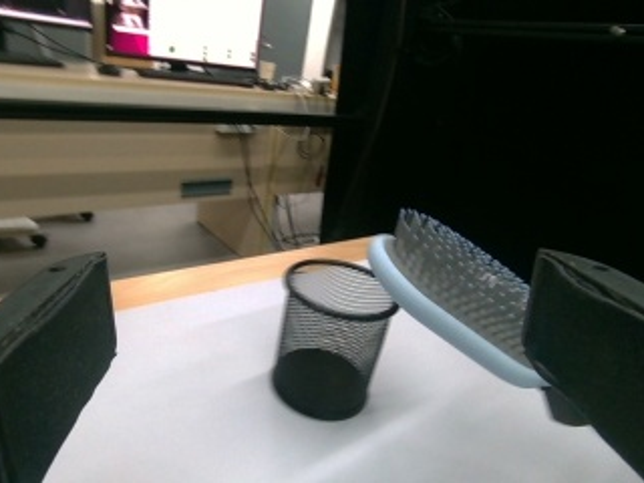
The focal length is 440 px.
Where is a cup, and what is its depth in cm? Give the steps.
Position in the image: (312, 361)
Edges: (324, 420), (345, 262)
Apparent size = √((345 − 324)² + (420 − 262)²) = 159 px
Physical size ≈ 12.5 cm
Distance = focal length × physical size / apparent size = 440 × 12.5 / 159 = 34.6 cm
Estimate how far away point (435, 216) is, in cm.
155.6
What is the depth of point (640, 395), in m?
0.067
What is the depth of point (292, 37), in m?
4.942
